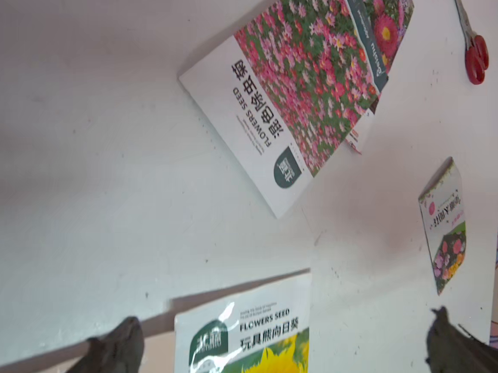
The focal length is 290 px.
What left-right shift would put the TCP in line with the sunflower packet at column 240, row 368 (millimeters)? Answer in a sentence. The side-to-side move that centers the gripper on the sunflower packet at column 240, row 368 is 27 mm to the left.
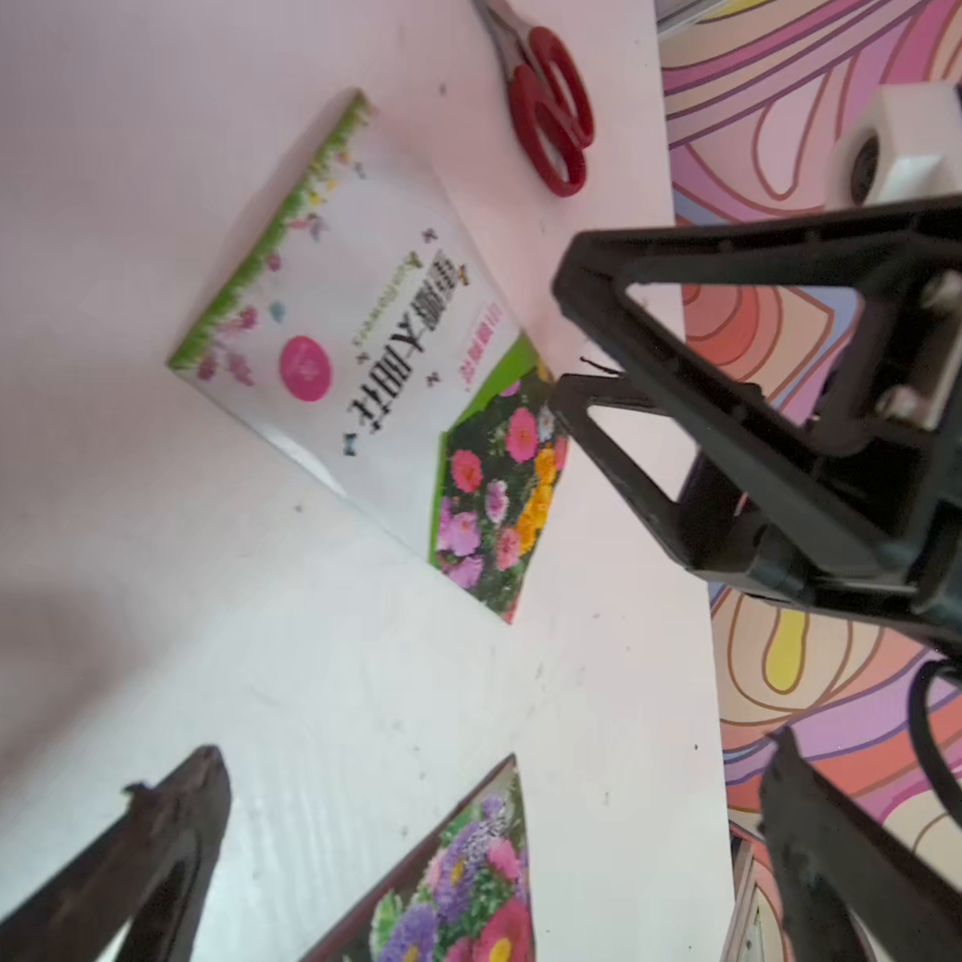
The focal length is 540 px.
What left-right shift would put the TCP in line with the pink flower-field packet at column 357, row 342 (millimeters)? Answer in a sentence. The side-to-side move that centers the gripper on the pink flower-field packet at column 357, row 342 is 38 mm to the left.
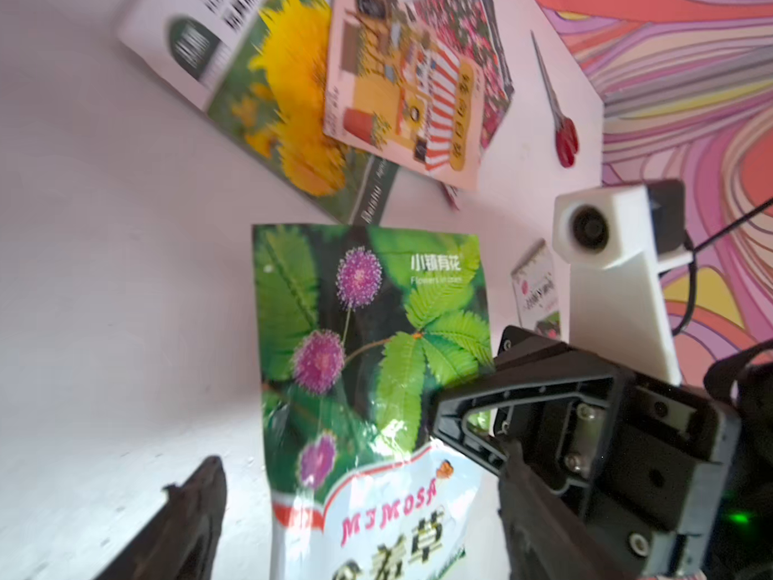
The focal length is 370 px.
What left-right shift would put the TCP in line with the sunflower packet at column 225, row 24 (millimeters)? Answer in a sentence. The side-to-side move that centers the gripper on the sunflower packet at column 225, row 24 is 69 mm to the left.
